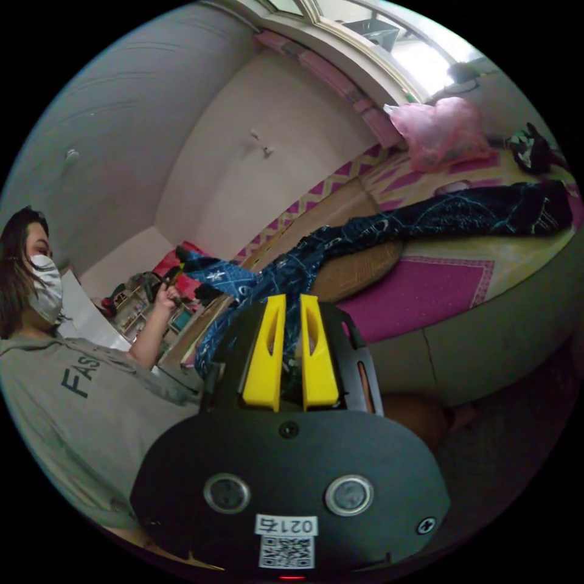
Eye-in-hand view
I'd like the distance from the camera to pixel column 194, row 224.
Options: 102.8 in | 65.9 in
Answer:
102.8 in
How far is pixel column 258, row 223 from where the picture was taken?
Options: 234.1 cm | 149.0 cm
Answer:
234.1 cm
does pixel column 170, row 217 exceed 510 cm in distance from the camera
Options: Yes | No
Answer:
No
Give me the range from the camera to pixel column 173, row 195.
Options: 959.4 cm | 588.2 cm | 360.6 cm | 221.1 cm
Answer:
221.1 cm
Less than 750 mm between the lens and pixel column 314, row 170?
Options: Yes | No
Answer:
No
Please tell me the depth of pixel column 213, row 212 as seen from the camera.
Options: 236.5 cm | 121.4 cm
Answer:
236.5 cm
